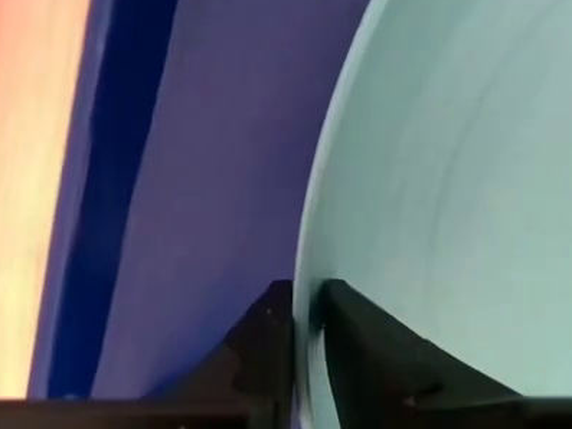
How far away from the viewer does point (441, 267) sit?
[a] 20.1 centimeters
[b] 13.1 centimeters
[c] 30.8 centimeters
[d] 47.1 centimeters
[b] 13.1 centimeters

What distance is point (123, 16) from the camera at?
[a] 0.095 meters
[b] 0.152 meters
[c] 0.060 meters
[b] 0.152 meters

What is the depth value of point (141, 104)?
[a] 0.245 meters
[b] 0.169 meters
[b] 0.169 meters

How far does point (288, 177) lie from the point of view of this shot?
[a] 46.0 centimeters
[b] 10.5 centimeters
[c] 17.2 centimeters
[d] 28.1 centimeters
[c] 17.2 centimeters

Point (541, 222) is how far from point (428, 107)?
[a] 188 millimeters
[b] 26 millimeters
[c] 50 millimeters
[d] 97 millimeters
[c] 50 millimeters

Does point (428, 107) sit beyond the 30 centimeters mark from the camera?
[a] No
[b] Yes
[a] No

